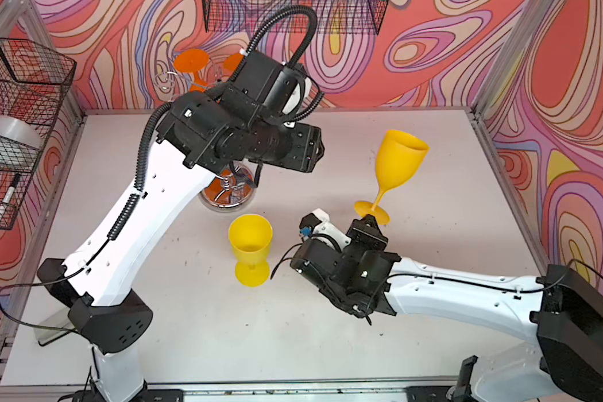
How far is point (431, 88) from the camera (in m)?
1.24
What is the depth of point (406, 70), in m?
1.18
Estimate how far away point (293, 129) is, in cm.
58.0
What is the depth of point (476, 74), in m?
1.20
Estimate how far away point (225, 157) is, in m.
0.45
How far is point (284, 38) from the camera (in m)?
1.11
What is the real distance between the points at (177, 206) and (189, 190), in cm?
2.3
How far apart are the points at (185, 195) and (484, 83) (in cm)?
109.5
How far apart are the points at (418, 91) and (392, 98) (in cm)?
7.7
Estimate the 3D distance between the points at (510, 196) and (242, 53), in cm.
93.8
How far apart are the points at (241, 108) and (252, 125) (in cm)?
2.7
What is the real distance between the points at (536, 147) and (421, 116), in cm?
31.2
